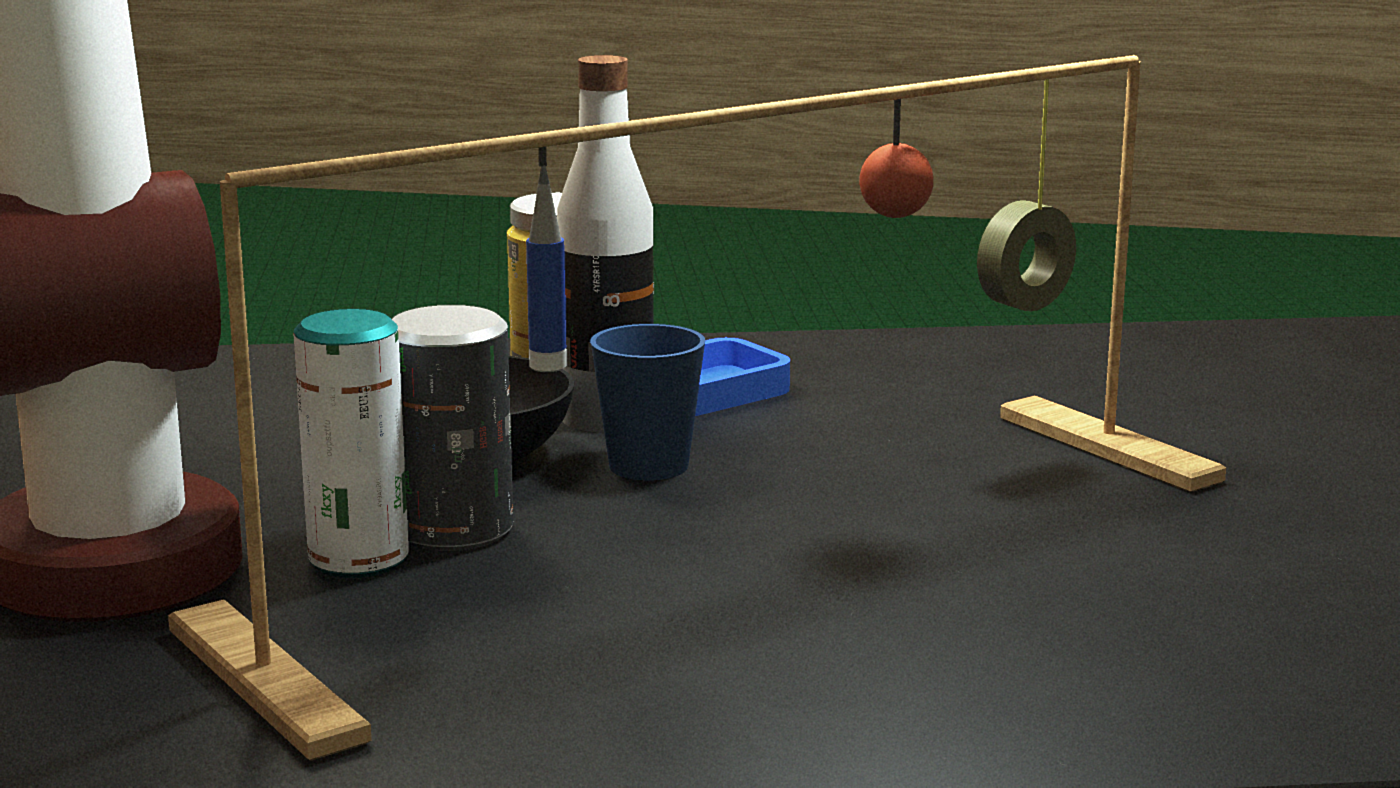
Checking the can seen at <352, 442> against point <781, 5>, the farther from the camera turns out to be point <781, 5>.
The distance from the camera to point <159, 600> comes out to 1.02 metres.
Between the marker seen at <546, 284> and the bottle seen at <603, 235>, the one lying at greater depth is the bottle.
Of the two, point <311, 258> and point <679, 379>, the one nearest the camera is point <679, 379>.
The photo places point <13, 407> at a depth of 1.33 metres.
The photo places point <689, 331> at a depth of 1.22 metres.
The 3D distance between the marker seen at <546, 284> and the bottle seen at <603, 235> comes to 0.28 metres.
